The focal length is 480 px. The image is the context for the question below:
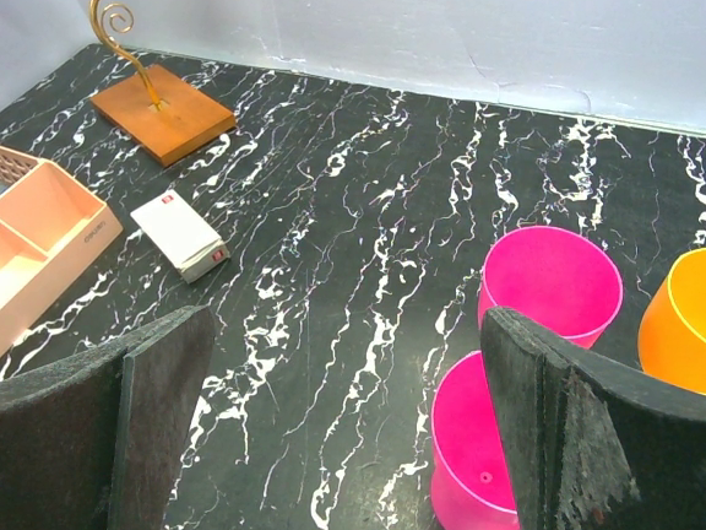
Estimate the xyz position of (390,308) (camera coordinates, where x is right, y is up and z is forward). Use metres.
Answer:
(0.037, -0.043, 0.480)

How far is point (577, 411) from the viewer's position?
8.5 centimetres

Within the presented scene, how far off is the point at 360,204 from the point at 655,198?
13.27 inches

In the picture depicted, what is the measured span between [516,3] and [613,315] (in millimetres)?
482

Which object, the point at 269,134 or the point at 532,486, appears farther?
the point at 269,134

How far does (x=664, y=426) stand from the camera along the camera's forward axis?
0.199 feet

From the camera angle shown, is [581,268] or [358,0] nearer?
[581,268]

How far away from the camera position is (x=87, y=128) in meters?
0.717

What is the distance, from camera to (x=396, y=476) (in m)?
0.384

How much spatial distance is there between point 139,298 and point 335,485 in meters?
0.286

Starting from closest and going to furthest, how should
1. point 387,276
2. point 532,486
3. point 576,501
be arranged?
point 576,501 → point 532,486 → point 387,276

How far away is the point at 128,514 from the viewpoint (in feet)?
0.328

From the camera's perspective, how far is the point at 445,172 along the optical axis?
0.591m

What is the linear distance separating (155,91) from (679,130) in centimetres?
70.8

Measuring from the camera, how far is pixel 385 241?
53.4cm

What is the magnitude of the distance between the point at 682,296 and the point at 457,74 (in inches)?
18.72

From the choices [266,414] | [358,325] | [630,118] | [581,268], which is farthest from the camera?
[630,118]

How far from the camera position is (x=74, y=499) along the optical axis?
8.1 cm

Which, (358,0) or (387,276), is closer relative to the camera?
(387,276)

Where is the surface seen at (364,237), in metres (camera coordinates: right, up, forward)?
(0.013, 0.031, 0.539)

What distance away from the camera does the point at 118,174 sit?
2.116 ft

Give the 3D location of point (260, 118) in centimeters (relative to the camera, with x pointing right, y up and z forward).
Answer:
(-13.2, 21.0, 69.3)

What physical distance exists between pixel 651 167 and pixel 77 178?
730 mm
